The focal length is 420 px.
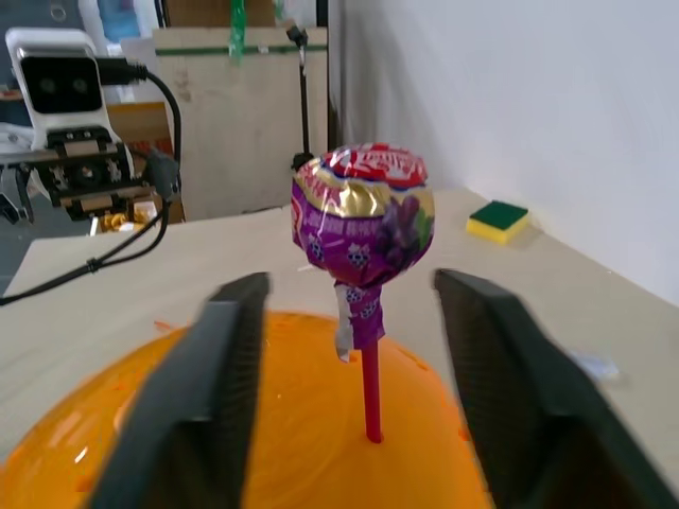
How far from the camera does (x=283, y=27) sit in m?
0.931

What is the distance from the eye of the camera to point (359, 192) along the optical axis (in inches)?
3.55

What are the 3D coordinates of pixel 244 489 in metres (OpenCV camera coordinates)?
(-0.016, 0.043, 0.077)

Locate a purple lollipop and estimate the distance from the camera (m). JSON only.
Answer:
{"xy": [365, 217], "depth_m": 0.087}

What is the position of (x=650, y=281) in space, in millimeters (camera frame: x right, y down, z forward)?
(414, 34, 538)

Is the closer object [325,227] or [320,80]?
[325,227]

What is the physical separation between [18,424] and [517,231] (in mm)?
679

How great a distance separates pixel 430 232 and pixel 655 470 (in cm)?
5.7

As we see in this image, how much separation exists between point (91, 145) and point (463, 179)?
29.15 inches

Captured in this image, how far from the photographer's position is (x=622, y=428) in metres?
0.065

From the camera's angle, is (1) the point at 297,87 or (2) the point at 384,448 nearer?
(2) the point at 384,448

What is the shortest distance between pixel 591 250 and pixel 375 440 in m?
0.626

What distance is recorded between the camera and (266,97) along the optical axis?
991 millimetres

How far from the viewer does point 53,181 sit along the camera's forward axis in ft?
0.867

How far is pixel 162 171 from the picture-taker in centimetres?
29.2

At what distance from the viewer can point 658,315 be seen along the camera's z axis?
0.492 m

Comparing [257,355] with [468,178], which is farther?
[468,178]

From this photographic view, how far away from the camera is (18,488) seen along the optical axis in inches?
5.05
